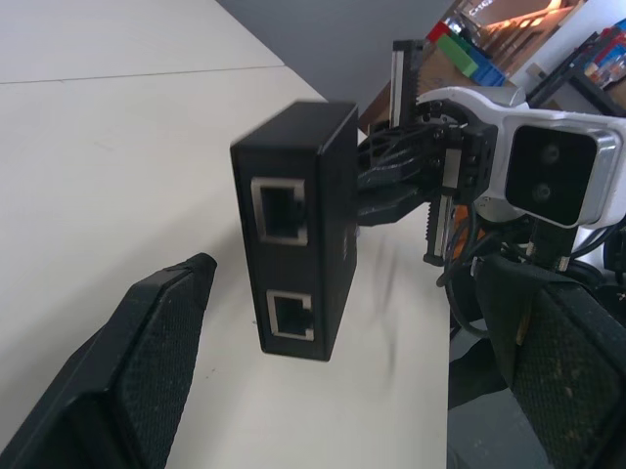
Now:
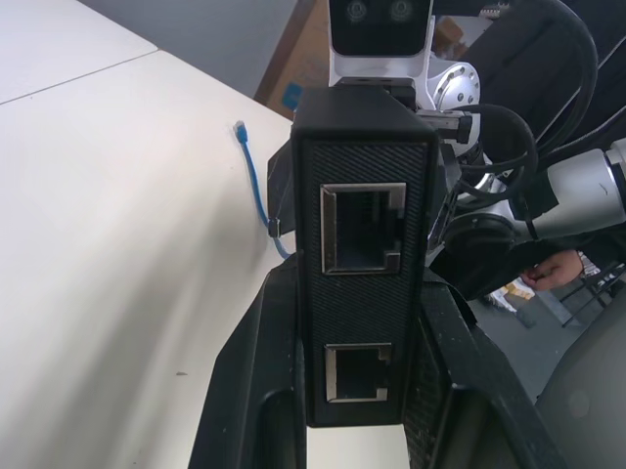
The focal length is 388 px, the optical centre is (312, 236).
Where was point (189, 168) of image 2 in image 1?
hidden
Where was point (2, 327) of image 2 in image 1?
[126, 233]
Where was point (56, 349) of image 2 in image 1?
[161, 265]
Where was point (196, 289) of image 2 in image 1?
hidden
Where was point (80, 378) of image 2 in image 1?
hidden
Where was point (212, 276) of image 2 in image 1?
hidden
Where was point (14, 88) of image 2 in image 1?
[171, 63]
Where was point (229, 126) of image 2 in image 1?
hidden
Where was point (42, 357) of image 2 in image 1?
[149, 267]
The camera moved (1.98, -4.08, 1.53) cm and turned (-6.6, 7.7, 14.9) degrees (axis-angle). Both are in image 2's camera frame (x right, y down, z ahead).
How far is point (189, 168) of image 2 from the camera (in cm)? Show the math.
Same point in image 1: hidden, so can't triangulate
Depth by eye ≈ 38.0 cm
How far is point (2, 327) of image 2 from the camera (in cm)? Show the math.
Same point in image 1: (126, 233)
Lens distortion: too large to triangulate
Depth by eye ≈ 19.3 cm
